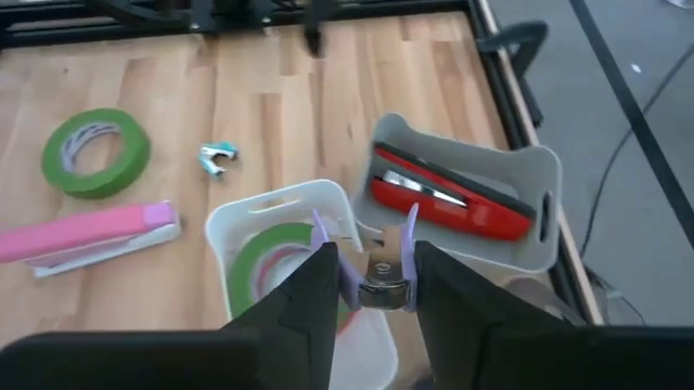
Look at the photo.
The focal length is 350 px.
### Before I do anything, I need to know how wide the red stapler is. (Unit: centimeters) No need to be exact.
6 cm.

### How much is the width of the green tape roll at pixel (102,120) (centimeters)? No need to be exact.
12 cm.

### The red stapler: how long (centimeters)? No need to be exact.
17 cm.

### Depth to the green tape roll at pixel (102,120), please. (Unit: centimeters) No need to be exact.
46 cm.

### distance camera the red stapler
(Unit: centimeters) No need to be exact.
38 cm.

